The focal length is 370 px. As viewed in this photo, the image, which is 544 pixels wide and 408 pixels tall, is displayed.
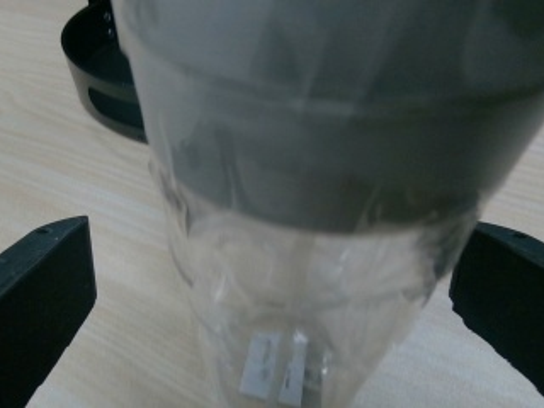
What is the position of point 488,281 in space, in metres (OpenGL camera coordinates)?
(0.046, -0.016, -0.083)

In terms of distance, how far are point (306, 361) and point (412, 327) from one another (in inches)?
1.95

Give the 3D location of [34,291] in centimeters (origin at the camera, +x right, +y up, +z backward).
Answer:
(-4.3, -1.6, -6.3)

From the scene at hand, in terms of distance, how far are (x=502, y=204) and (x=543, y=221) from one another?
0.065ft

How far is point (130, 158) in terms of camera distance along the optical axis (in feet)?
0.751

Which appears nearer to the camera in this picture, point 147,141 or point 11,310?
point 11,310

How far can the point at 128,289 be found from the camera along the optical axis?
0.164 metres

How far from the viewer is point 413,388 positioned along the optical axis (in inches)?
5.62

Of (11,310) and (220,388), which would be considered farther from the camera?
(220,388)

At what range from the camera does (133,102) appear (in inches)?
8.73

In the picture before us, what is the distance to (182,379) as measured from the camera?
13.9 cm

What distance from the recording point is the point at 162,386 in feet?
0.447

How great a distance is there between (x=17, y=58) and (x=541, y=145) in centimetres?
43.0

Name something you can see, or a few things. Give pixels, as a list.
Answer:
- clear jar (303, 255)

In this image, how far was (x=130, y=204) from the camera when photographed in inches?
7.93

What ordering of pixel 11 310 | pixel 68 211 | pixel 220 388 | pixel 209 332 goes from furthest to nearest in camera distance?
pixel 68 211 → pixel 209 332 → pixel 220 388 → pixel 11 310

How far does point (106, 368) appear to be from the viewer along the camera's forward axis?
13.9 centimetres

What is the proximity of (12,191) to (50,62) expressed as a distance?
17.8 cm
